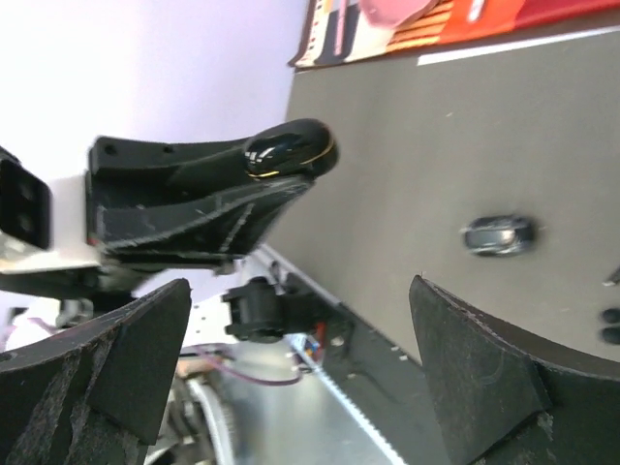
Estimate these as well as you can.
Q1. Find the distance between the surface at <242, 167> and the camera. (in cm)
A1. It's about 23.0 centimeters away.

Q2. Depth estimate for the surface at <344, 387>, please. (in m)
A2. Somewhere near 0.550 meters.

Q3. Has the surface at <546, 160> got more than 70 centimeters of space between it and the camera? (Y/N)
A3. N

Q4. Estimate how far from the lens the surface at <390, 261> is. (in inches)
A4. Depth: 19.5 inches.

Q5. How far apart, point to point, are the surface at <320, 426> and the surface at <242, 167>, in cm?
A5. Just about 50.1 centimeters.

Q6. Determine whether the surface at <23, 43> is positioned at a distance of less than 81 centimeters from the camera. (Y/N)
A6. Y

